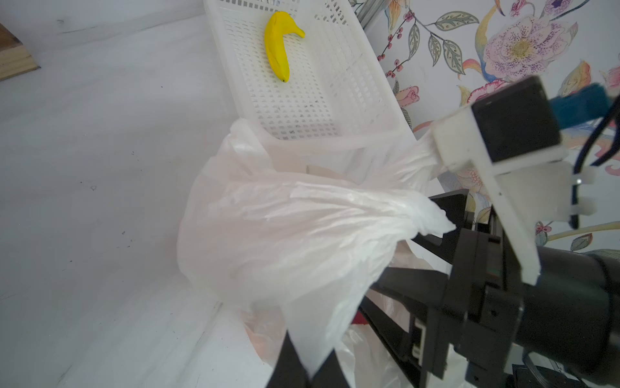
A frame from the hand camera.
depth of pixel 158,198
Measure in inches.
Approximately 9.6 inches

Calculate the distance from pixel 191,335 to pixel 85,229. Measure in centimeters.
Approximately 13.9 centimeters

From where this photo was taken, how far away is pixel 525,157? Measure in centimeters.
Approximately 10.2 centimeters

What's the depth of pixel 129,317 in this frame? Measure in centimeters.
Approximately 20.1 centimeters

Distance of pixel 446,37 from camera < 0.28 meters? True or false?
False

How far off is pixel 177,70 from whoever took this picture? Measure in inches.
Approximately 12.1 inches

